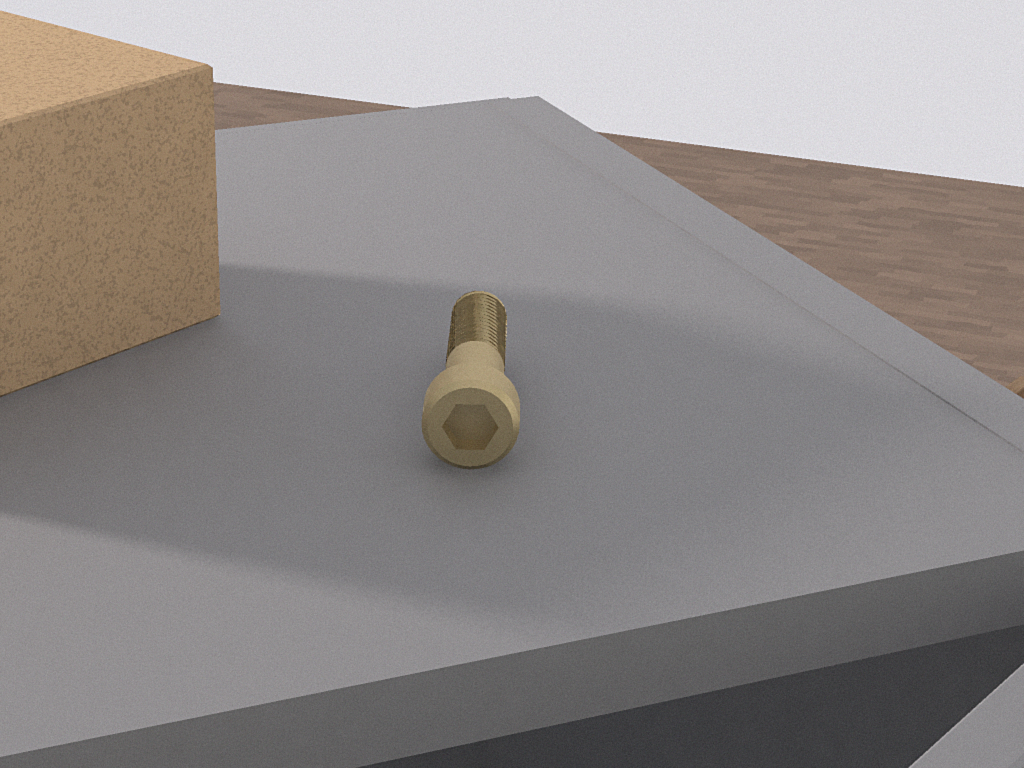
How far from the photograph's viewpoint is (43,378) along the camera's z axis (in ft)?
1.758

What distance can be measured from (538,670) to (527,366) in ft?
0.408

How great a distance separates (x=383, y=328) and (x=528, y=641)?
5.75 inches

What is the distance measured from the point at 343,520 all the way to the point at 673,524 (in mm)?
60

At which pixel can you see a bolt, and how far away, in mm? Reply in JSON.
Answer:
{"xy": [473, 389], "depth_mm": 492}

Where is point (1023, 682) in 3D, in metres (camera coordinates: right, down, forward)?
(0.083, 0.048, 0.425)

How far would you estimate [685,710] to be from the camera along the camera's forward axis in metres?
0.668

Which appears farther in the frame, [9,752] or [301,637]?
[301,637]

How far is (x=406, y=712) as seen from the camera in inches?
16.81

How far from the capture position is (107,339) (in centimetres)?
54.7

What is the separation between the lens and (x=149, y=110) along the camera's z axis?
54.0 centimetres

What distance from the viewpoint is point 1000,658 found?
1.733 feet

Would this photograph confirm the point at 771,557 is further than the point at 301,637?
Yes

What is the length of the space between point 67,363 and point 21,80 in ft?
0.193

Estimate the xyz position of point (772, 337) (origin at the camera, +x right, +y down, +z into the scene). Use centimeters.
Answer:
(5.6, -1.0, 56.6)

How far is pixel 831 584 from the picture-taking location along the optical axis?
17.97 inches

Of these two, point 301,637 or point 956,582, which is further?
point 956,582

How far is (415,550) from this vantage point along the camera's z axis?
1.531 ft
